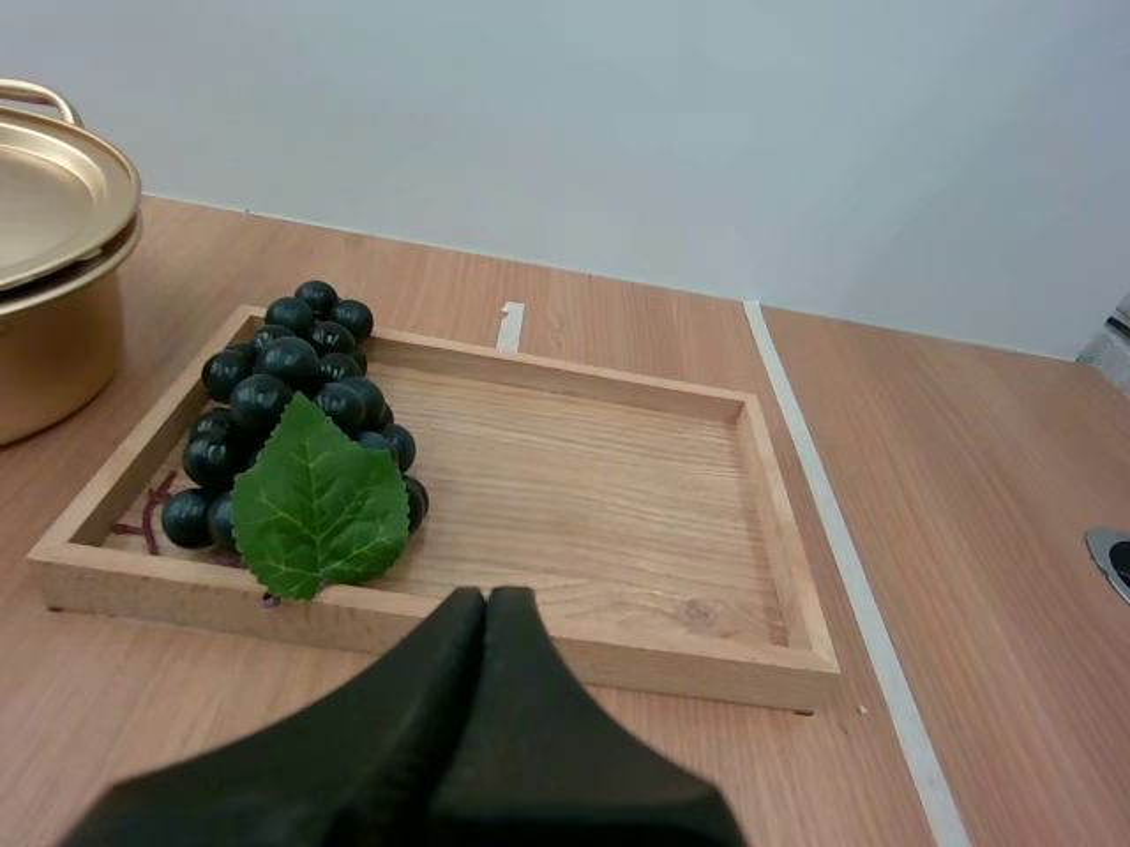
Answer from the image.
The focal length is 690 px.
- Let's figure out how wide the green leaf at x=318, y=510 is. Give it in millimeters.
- Around 54 millimeters, I'd say.
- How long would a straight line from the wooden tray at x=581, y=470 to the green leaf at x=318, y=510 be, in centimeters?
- Approximately 12.7 centimeters.
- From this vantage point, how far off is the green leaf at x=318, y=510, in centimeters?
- 21.3 centimeters, roughly.
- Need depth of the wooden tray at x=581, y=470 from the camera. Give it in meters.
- 0.308 meters or so.
